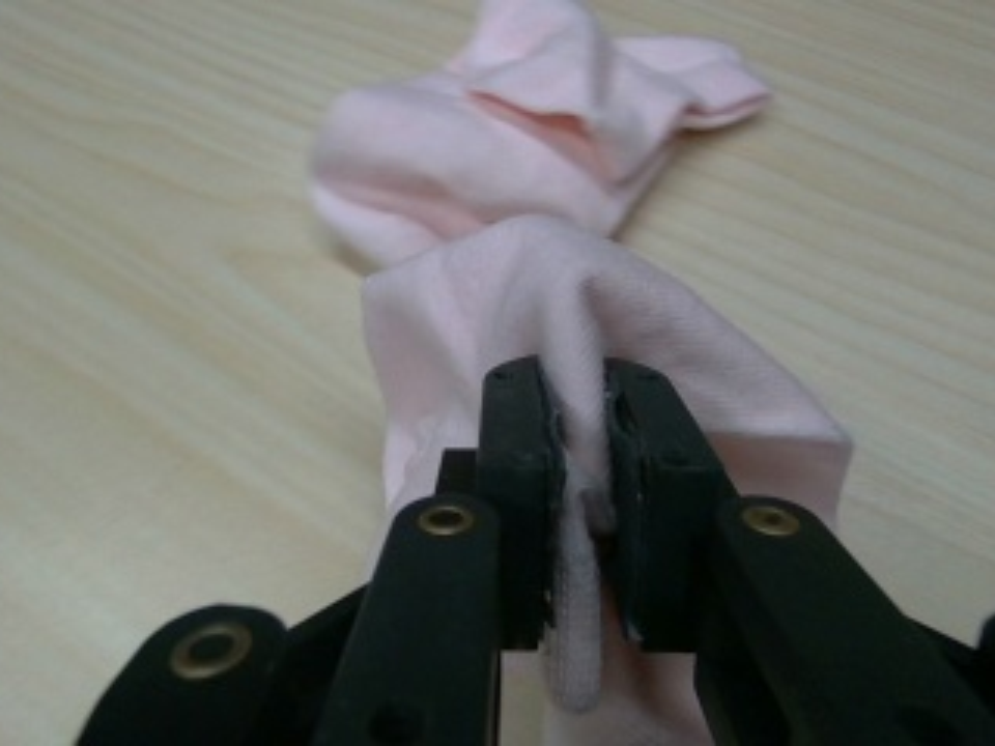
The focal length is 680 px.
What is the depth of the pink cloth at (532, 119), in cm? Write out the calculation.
Actual span ≈ 13.2 cm
Edge pixels: (314, 149), (764, 88)
Apparent span = √((764 − 314)² + (149 − 88)²) = 454 px
Distance = focal length × actual span ÷ apparent span = 680 × 13.2 ÷ 454 = 19.8 cm
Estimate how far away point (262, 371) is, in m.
0.193
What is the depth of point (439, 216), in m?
0.190
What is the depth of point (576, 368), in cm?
9.6
